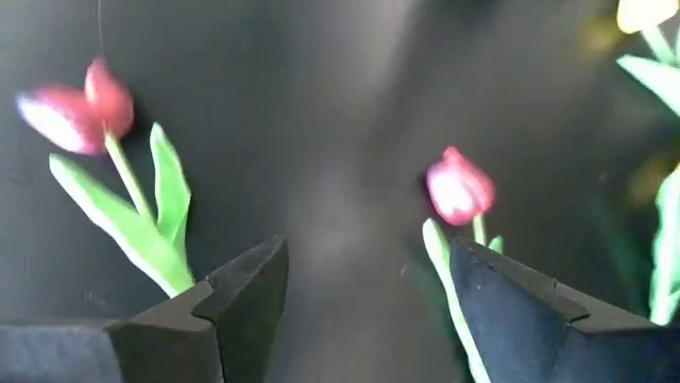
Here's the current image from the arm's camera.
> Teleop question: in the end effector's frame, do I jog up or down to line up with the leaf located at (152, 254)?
down
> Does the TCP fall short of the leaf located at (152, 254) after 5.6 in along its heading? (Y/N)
N
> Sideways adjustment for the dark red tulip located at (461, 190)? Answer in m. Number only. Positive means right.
0.065
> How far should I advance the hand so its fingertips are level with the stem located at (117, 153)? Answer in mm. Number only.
102
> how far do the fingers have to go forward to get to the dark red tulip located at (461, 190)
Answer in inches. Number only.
4.3
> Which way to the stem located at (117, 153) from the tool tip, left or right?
left
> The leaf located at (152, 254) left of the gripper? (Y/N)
Y
